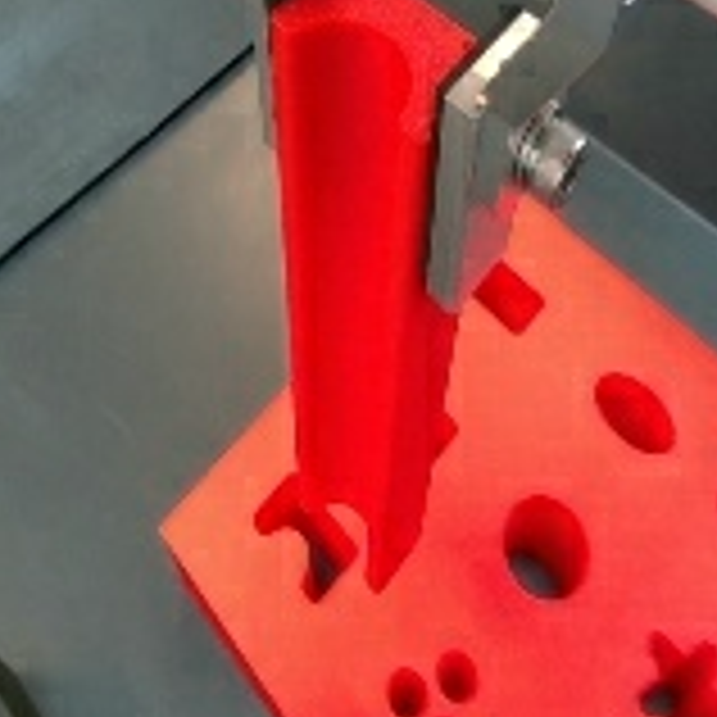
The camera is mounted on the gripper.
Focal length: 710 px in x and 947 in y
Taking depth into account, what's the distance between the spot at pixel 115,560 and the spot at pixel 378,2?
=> about 11.0 inches
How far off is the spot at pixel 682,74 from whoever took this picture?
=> about 15.5 inches
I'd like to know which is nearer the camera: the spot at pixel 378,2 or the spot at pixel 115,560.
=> the spot at pixel 378,2
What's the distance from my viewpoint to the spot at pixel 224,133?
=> about 18.3 inches
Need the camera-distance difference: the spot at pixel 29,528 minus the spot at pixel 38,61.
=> about -3.0 inches
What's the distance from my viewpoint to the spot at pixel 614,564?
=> about 11.5 inches
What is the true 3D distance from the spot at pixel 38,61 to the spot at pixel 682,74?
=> about 15.0 inches
